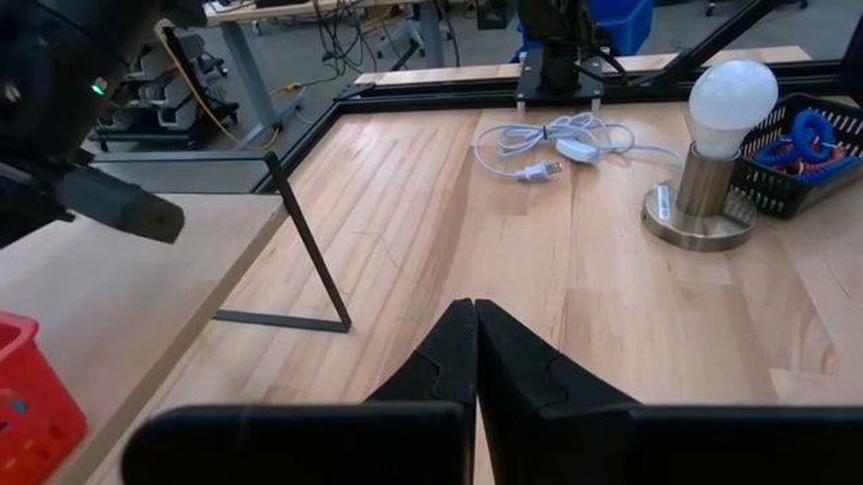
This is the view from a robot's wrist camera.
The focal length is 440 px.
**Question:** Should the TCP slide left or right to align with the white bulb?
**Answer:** right

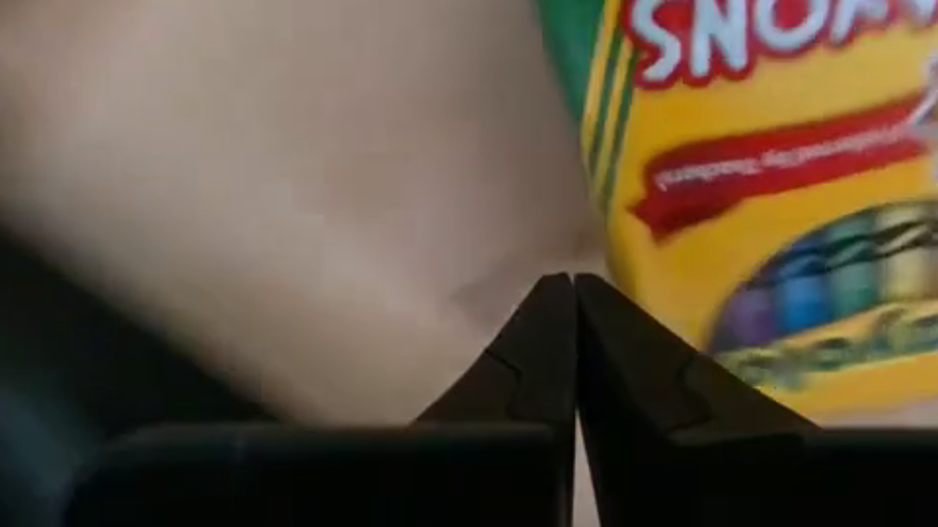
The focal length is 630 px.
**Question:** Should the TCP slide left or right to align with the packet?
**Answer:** right

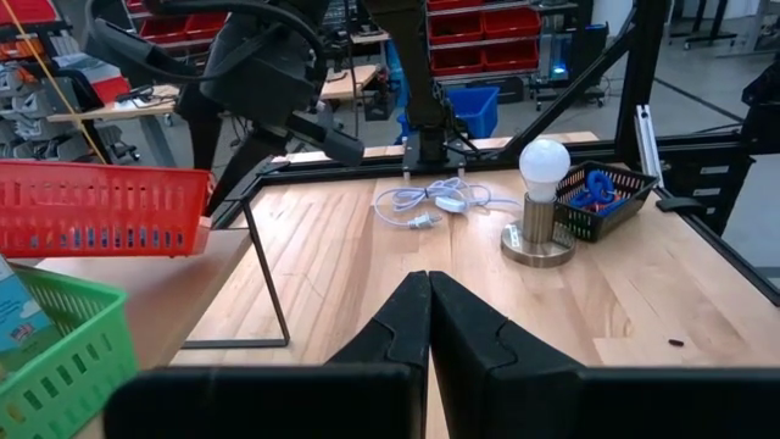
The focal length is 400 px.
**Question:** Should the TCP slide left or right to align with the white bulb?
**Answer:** right

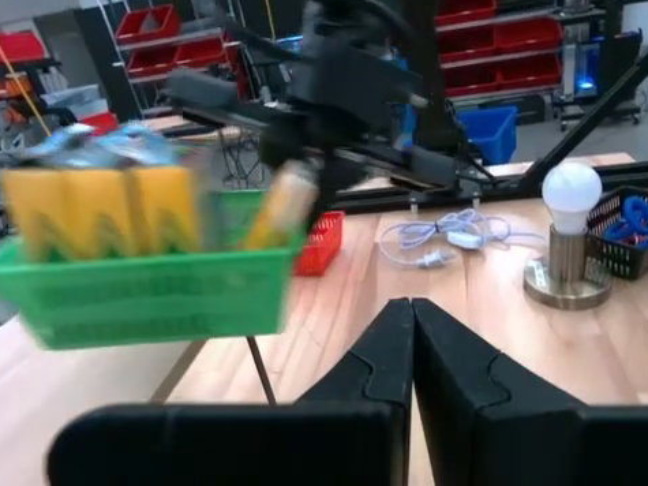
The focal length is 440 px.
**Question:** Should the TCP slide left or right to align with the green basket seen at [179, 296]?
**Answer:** left

